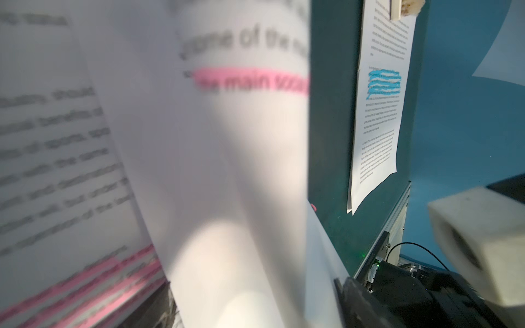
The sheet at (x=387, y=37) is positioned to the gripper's right.
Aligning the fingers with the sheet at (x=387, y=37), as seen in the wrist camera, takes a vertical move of 13.2 centimetres up.
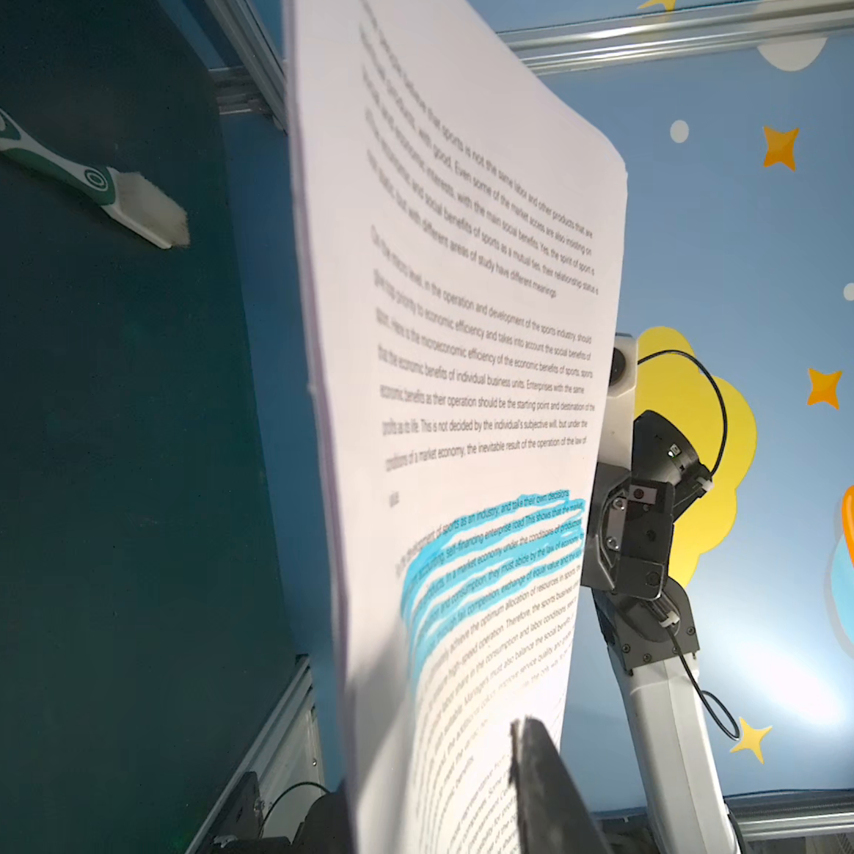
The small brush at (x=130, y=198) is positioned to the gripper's left.
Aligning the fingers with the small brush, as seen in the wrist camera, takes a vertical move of 8.1 centimetres up.
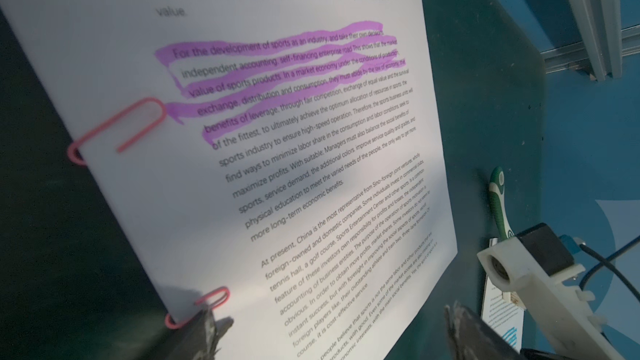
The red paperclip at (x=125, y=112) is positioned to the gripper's left.
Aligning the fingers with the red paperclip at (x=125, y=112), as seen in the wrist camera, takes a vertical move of 6.9 centimetres up.
